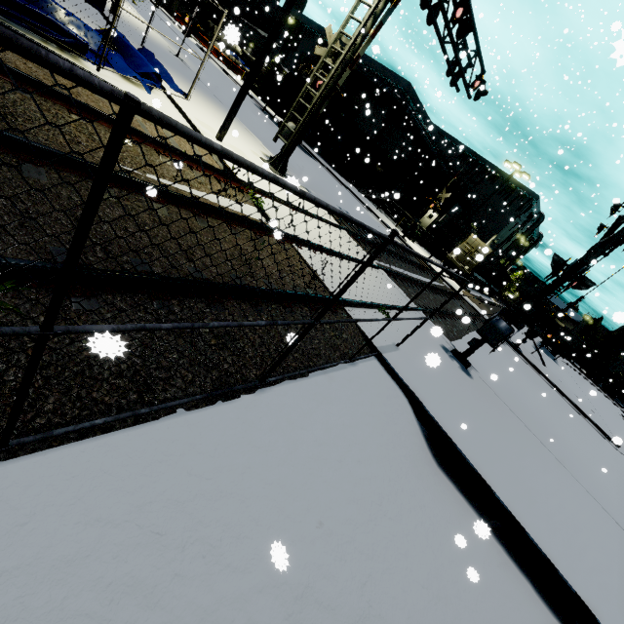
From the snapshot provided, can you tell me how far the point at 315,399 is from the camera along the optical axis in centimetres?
394

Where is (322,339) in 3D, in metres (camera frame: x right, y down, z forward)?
(0.17, 0.45, 5.05)

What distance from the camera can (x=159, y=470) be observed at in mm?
2238

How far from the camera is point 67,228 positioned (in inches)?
126

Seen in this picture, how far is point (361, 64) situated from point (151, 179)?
39.8m

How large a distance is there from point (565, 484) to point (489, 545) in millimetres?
4362

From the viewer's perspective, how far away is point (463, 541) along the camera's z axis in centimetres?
288

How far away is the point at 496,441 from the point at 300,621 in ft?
19.0

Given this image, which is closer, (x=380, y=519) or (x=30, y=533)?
(x=30, y=533)

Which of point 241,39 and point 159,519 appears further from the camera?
point 241,39

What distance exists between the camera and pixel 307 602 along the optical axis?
2365mm

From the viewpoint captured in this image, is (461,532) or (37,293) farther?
(461,532)

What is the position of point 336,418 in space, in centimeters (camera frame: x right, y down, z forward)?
(31, 135, 394)

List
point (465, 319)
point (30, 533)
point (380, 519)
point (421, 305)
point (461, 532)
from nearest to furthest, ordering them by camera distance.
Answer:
point (30, 533) < point (380, 519) < point (461, 532) < point (465, 319) < point (421, 305)

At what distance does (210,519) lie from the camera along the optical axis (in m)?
2.23

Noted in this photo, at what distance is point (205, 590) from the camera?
1987mm

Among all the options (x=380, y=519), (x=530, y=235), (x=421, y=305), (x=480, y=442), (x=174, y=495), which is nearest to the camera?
(x=174, y=495)

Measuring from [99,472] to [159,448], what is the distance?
0.41 meters

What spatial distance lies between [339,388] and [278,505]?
2.03 metres

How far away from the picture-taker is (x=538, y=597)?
449cm

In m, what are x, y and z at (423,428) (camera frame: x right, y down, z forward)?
(2.03, 2.11, 5.66)

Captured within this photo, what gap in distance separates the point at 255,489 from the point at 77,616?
126 centimetres

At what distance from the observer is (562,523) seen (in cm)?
564
